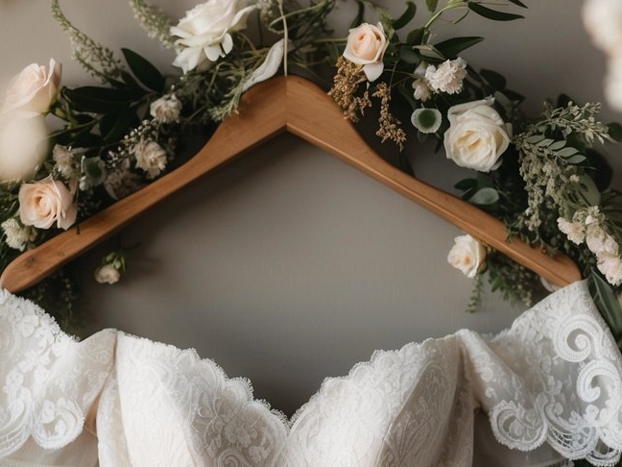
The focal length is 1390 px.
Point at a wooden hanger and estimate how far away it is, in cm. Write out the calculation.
Location: (261, 128)
Edge pixels: (5, 268), (569, 258)
Apparent size = √((569 - 5)² + (268 - 258)²) = 564 px
Actual size ≈ 43.8 cm
Depth = focal length · actual size / apparent size = 1390 · 43.8 / 564 = 107.9 cm
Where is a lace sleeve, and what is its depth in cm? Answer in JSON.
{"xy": [552, 395], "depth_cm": 104.8}
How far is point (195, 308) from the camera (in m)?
1.146
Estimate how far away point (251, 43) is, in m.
1.110
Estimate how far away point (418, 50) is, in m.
1.085
